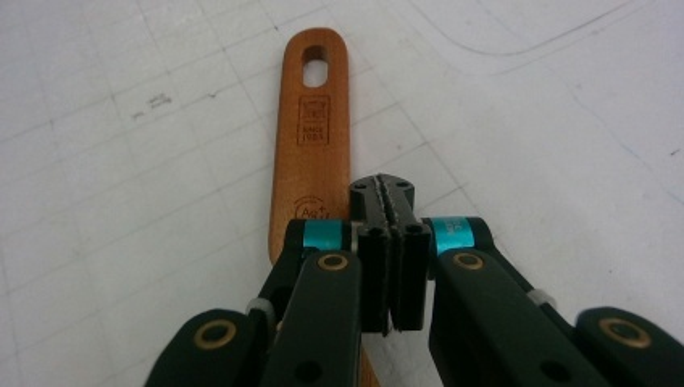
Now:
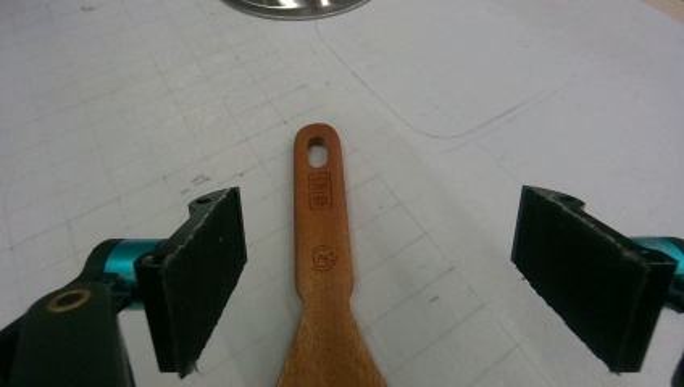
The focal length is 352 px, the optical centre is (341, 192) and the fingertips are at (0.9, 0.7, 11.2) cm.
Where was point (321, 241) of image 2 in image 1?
[310, 190]
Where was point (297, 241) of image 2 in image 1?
[276, 188]
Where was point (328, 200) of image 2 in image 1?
[323, 133]
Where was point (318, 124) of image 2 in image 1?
[319, 29]
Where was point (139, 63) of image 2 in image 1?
out of view
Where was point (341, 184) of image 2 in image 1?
[344, 112]
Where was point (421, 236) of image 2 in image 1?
[453, 190]
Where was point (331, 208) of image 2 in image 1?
[327, 145]
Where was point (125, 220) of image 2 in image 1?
[57, 149]
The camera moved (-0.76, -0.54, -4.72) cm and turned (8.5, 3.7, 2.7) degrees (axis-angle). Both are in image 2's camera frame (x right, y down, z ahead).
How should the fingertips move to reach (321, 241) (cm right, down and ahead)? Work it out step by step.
Match in image 1: (310, 190)
Lens distortion: small
Corrected for the turn = (310, 190) rotated by (-8.5, -3.7, -2.7) degrees = (288, 245)
Shift in x = 288 - 321 = -33 px
Pixels from centre = 288 - 341 = -53 px
Depth = (focal length · move right - pixels from centre · move ahead) / shift = (352 · (-0.76) - (-53) · (-4.72)) / (-33) = (-267.52 - 250.16) / (-33) = -517.68 / (-33) = 15.7 cm
Right of the camera = (x - centre x) · depth / focal length = (321 - 341) · 15.7 / 352 = -0.9 cm
Down from the camera = (y - centre y) · depth / focal length = (241 - 192) · 15.7 / 352 = 2.2 cm
Offset = (right, down, depth) - fingertips = (-0.9, 2.2, 15.7) - (0.9, 0.7, 11.2) = (-1.8, 1.5, 4.5) cm
Between the fingers? no
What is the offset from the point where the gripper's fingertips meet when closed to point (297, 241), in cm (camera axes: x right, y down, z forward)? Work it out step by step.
Match in image 1: (276, 188)
Lens distortion: small
Corrected for the turn = (276, 188) rotated by (-8.5, -3.7, -2.7) degrees = (252, 245)
Shift in x = 252 - 297 = -45 px
Pixels from centre = 252 - 341 = -89 px
Depth = (focal length · move right - pixels from centre · move ahead) / shift = (352 · (-0.76) - (-89) · (-4.72)) / (-45) = (-267.52 - 420.08) / (-45) = -687.6 / (-45) = 15.3 cm
Right of the camera = (x - centre x) · depth / focal length = (297 - 341) · 15.3 / 352 = -1.9 cm
Down from the camera = (y - centre y) · depth / focal length = (241 - 192) · 15.3 / 352 = 2.1 cm
Offset = (right, down, depth) - fingertips = (-1.9, 2.1, 15.3) - (0.9, 0.7, 11.2) = (-2.8, 1.4, 4.1) cm
Between the fingers? no
